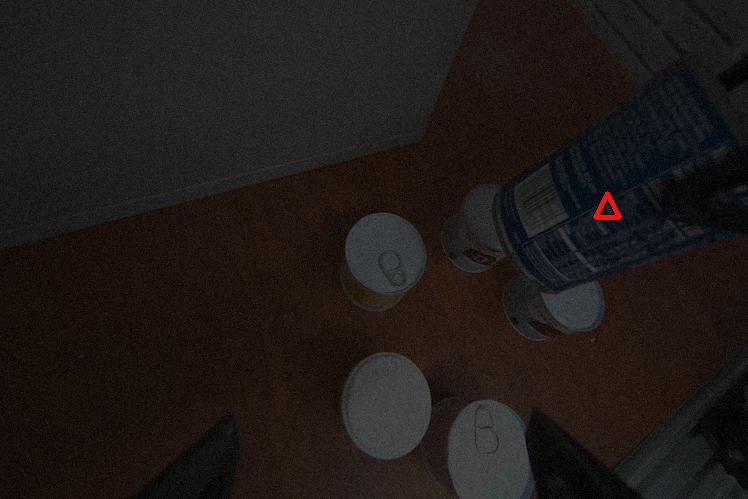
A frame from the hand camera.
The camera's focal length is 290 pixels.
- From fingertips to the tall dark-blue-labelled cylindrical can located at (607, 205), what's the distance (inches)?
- Roughly 5.9 inches
